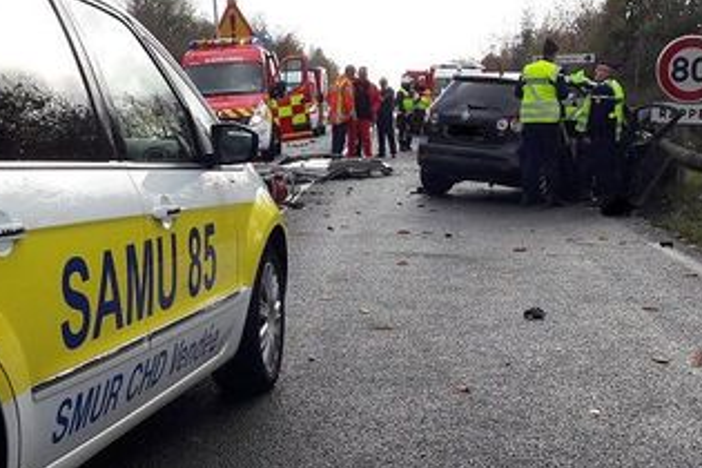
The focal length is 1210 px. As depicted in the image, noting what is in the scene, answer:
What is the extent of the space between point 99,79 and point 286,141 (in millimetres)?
28969

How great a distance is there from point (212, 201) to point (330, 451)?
116 centimetres

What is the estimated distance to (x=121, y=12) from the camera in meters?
4.95

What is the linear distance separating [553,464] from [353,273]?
5.33m

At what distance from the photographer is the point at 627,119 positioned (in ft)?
50.0

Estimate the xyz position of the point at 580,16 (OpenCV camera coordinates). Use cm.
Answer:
(1011, -958, 5467)

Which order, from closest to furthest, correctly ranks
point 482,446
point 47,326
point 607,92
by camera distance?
1. point 47,326
2. point 482,446
3. point 607,92

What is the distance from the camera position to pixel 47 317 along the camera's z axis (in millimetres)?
3428

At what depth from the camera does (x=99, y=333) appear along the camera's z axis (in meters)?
3.79

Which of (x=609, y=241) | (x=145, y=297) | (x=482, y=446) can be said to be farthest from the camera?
(x=609, y=241)

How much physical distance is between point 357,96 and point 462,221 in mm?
10148

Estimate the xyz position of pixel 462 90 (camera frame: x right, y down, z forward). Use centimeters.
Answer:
(151, -195, 1671)

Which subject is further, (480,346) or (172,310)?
(480,346)

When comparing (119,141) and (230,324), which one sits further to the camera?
(230,324)

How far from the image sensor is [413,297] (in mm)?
8883

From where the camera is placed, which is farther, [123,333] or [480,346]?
[480,346]

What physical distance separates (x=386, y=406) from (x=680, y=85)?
9083 millimetres

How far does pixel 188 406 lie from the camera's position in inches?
227

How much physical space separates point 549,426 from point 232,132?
6.27 ft

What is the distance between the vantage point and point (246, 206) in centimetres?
560

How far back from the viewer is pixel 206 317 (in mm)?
4944

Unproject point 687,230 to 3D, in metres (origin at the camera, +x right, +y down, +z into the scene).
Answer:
(3.47, -0.03, 12.75)

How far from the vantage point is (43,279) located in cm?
340
